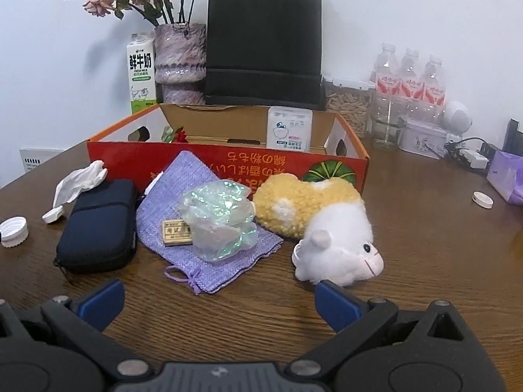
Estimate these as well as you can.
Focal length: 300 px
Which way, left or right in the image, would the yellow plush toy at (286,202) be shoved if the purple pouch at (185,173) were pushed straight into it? right
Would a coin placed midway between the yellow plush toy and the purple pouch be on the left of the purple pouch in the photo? no
